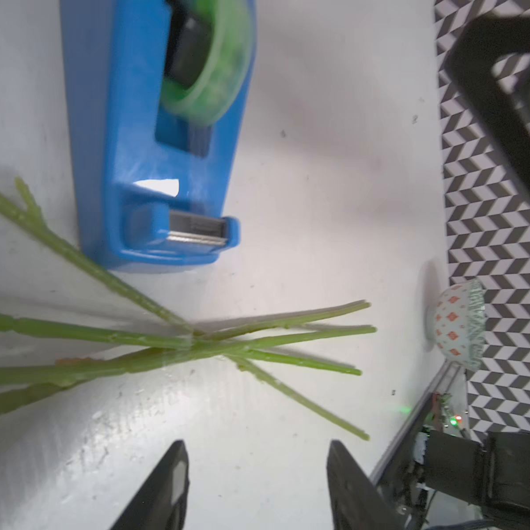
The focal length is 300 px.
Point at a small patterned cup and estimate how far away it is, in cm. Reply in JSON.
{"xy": [457, 315], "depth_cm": 38.1}
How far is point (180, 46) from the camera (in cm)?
9.4
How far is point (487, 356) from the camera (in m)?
0.536
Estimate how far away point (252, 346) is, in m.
0.179
